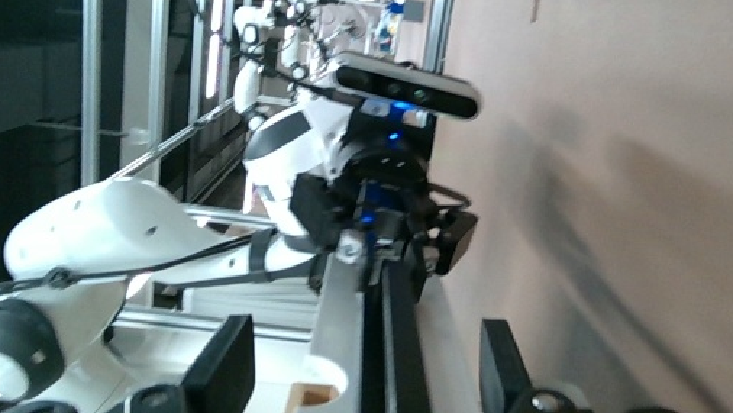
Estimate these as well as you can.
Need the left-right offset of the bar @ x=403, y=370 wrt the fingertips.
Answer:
My estimate is 0.4 inches to the right.
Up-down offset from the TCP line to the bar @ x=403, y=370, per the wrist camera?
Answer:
Estimate: 0.4 inches down.
